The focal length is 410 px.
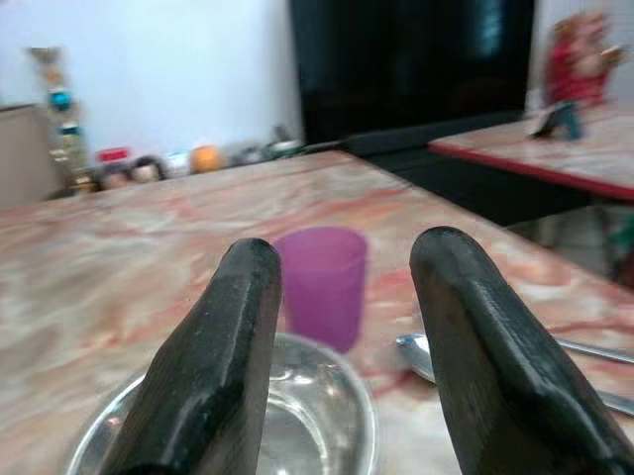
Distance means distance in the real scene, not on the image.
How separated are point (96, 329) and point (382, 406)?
27.5 cm

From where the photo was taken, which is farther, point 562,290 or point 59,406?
point 562,290

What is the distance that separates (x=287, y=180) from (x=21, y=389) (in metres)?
0.55

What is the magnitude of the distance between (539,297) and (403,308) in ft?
0.39

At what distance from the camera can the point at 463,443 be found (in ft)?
0.25

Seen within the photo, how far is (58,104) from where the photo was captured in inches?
51.51

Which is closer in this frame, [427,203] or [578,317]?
[578,317]

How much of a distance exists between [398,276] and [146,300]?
0.26 m

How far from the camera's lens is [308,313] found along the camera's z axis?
282mm

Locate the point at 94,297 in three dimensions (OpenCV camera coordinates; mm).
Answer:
(-241, 64, 426)

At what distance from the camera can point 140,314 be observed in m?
0.39

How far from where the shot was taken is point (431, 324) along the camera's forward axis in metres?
0.09

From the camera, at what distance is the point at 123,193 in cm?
83.7

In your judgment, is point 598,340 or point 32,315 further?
point 32,315

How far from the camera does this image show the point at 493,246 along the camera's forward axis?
0.44 metres

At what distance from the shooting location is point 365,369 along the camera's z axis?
287 mm

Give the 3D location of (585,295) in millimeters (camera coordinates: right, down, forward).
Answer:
(228, 50, 341)
